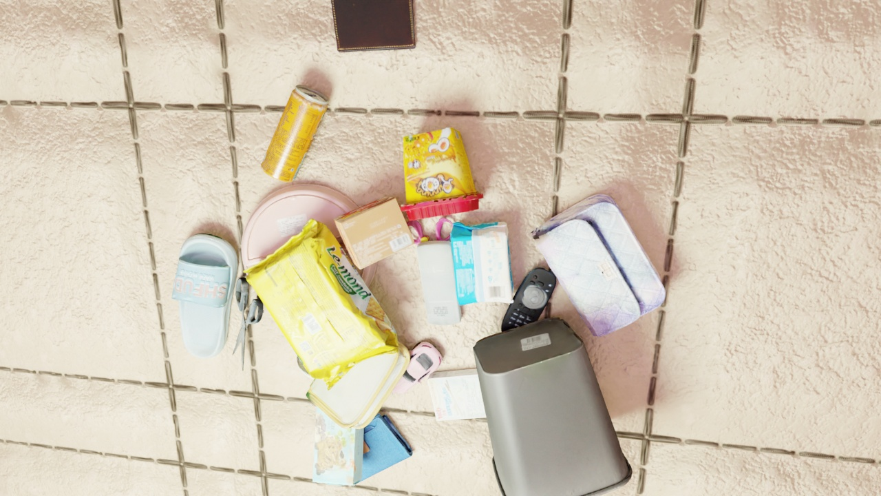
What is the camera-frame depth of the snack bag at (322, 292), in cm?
99.6
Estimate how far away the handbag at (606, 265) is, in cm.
95.4
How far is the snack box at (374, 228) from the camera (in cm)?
97.6
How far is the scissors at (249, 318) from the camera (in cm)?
111.5
